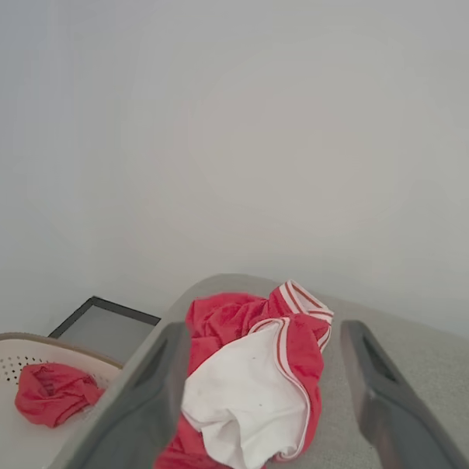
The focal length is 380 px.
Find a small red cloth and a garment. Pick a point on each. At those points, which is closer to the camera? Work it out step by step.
Small red cloth: pixel (57, 389), depth: about 64.2 cm
Garment: pixel (260, 336), depth: about 35.9 cm
Compare the depths: 35.9 < 64.2
Closer: garment
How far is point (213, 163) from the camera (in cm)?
66.6
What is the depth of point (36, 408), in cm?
61.2
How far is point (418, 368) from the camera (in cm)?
45.8
